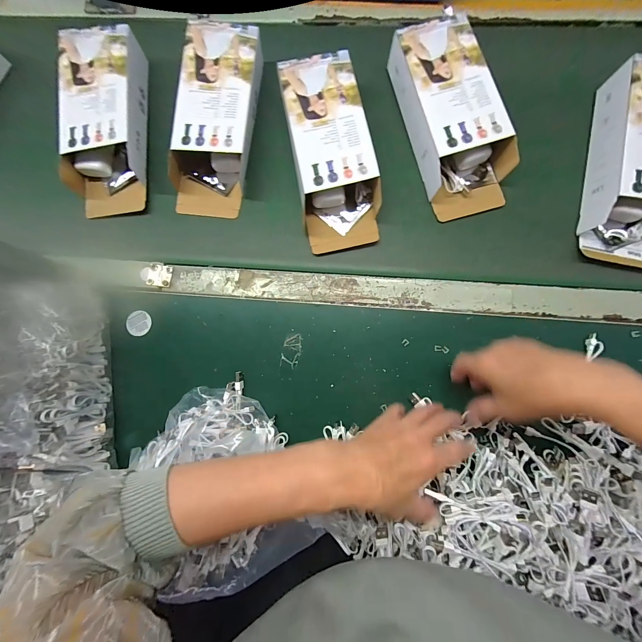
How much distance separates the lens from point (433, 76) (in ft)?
1.229

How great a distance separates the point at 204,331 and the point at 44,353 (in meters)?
0.160

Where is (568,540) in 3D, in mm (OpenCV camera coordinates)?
(257, 228, 301)

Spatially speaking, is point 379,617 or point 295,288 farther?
point 295,288

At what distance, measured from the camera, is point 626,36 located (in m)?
0.415

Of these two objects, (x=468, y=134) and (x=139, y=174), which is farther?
(x=139, y=174)

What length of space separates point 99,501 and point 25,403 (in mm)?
178

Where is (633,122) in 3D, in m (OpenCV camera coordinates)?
(0.380, -0.241, 0.352)

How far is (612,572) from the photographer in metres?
0.292

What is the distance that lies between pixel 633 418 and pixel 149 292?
0.505 meters

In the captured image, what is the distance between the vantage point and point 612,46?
41.0cm

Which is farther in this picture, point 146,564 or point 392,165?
point 392,165

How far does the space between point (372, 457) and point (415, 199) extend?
0.342 m

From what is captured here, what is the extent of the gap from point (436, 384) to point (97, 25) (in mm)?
671

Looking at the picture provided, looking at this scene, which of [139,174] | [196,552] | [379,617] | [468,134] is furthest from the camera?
[139,174]

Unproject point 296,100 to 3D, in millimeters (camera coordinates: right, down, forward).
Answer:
(-32, -290, 381)

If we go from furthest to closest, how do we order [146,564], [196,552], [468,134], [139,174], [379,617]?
[139,174] > [468,134] > [196,552] > [379,617] > [146,564]

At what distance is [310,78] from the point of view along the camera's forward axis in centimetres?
38.4

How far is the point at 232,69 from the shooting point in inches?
15.35

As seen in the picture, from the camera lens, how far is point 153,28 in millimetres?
423

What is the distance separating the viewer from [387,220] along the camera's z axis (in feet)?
1.364

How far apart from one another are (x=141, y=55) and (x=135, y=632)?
2.063ft

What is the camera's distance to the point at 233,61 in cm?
39.2
